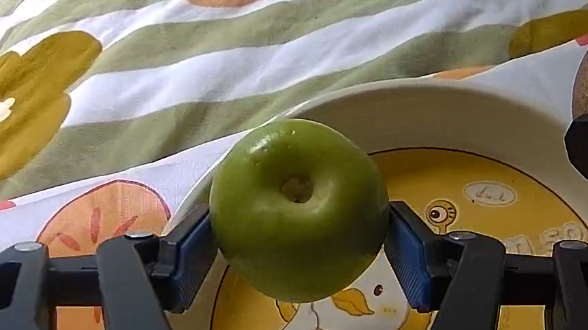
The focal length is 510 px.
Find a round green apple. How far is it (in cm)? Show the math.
Position in the image: (297, 200)
Edge pixels: (229, 153), (366, 267)
Apparent span = √((366 - 229)² + (267 - 153)²) = 178 px
True span ≈ 4.7 cm
Distance from the camera = focal length · true span / apparent span = 510 · 4.7 / 178 = 13.5 cm
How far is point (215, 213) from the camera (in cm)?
12.8
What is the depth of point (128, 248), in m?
0.10
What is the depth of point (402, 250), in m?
0.12
